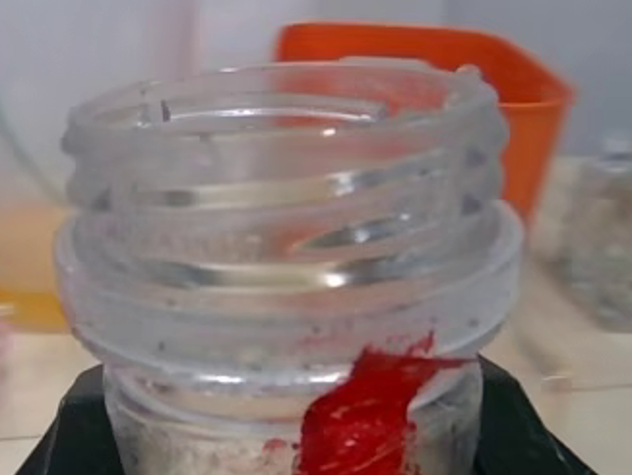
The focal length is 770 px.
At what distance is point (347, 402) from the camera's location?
0.190 feet

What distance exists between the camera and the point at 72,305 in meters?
0.064

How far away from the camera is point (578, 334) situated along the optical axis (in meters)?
0.511

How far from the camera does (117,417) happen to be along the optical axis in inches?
2.52

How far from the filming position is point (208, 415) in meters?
0.059

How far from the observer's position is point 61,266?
64mm

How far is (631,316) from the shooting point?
1.682 ft

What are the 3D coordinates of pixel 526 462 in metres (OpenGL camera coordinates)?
(0.018, -0.019, -0.068)

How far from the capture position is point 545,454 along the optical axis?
69 millimetres

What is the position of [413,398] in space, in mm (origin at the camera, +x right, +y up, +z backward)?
(7, -12, -59)

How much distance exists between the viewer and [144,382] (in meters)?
0.061
